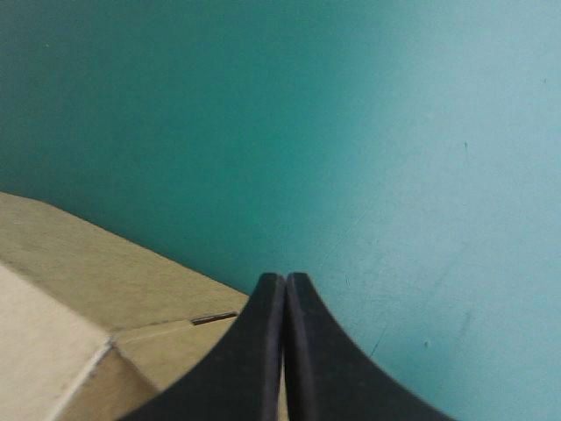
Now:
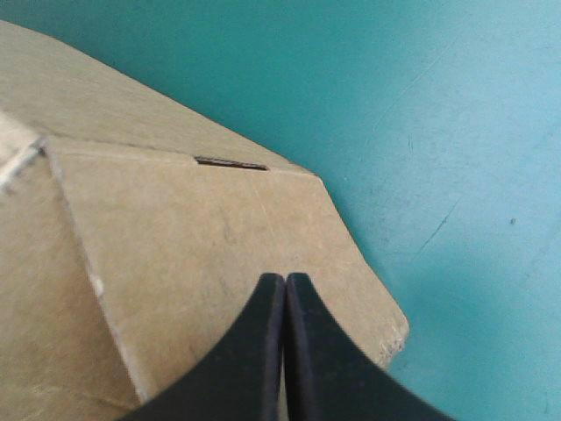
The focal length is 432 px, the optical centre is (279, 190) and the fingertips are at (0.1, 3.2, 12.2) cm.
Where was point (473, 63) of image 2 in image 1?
[387, 220]
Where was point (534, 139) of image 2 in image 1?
[435, 278]
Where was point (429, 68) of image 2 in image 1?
[356, 223]
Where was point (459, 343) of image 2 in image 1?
out of view
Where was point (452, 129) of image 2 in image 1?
[377, 270]
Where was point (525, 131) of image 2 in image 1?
[428, 272]
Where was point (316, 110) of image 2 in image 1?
[274, 253]
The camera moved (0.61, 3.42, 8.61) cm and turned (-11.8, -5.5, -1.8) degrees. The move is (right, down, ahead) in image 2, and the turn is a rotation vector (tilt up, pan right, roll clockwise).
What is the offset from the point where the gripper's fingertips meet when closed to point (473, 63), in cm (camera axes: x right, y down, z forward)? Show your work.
In image 1: (387, 220)
Lens distortion: small
Without the rotation = (387, 220) rotated by (11.8, 5.5, 1.8) degrees = (434, 134)
Disparity in y = 134 - 63 = 71 px
Pixels from centre = 134 - 190 = -56 px
Depth = (focal length · move down - pixels from centre · move ahead) / disparity = (432 · 3.42 - (-56) · 8.61) / 71 = (1477.44 - (-482.16)) / 71 = 1959.6 / 71 = 27.6 cm
Right of the camera = (x - centre x) · depth / focal length = (473 - 279) · 27.6 / 432 = 12.4 cm
Down from the camera = (y - centre y) · depth / focal length = (63 - 190) · 27.6 / 432 = -8.1 cm
Offset = (right, down, depth) - fingertips = (12.4, -8.1, 27.6) - (0.1, 3.2, 12.2) = (12.3, -11.3, 15.4) cm
If I closed now, would that point be between the fingertips? no
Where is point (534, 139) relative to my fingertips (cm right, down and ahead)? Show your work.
In image 1: (435, 278)
Lens distortion: small
Without the rotation = (435, 278) rotated by (11.8, 5.5, 1.8) degrees = (478, 195)
Disparity in x = 478 - 534 = -56 px
Pixels from centre = 478 - 279 = 199 px
Depth = (focal length · move right - pixels from centre · move ahead) / disparity = (432 · 0.61 - 199 · 8.61) / (-56) = (263.52 - 1713.39) / (-56) = -1449.87 / (-56) = 25.9 cm
Right of the camera ≈ 15.1 cm
Down from the camera ≈ -3.0 cm
Offset = (right, down, depth) - fingertips = (15.1, -3.0, 25.9) - (0.1, 3.2, 12.2) = (15.0, -6.2, 13.7) cm
If I closed now, would that point be between the fingertips? no
